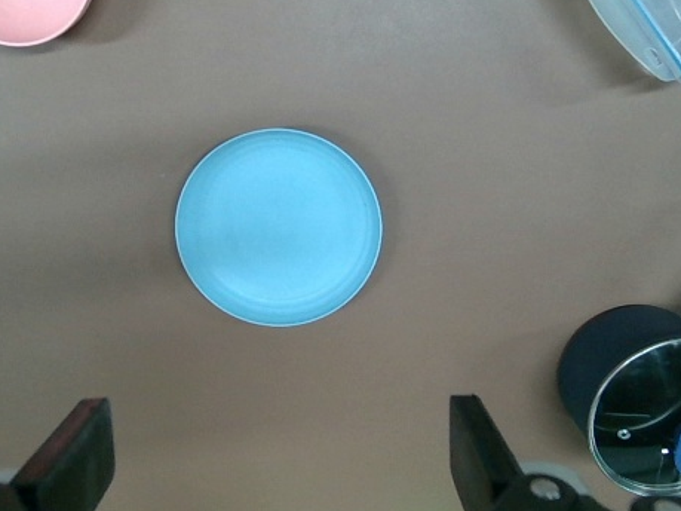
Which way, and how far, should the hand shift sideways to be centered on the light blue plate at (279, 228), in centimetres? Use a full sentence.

Compared with the fingertips, the light blue plate at (279, 228) sits off to the side by 2.7 cm left.

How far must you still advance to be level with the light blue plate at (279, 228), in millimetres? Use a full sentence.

The forward distance from the fingertips along the gripper's axis to the light blue plate at (279, 228) is 416 mm.

